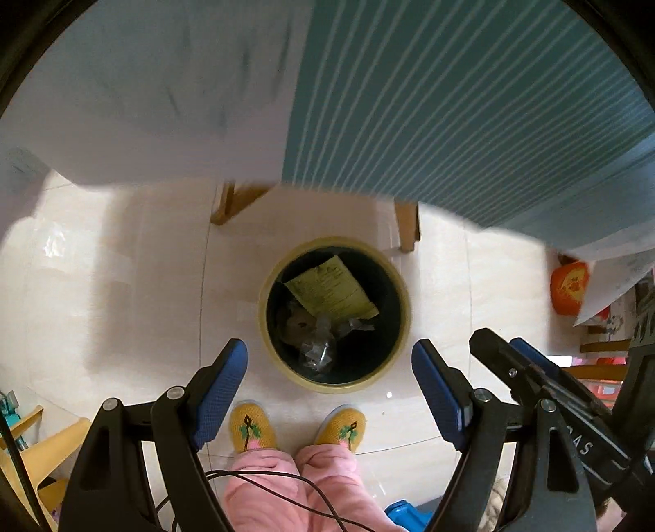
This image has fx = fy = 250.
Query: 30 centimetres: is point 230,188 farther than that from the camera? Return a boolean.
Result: true
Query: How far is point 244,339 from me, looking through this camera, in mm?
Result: 553 millimetres
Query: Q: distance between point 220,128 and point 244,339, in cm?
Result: 54.7 centimetres
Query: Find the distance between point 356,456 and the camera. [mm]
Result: 560 millimetres
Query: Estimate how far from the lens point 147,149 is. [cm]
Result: 6.7 centimetres
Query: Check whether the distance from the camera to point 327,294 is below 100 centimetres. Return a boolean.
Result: true
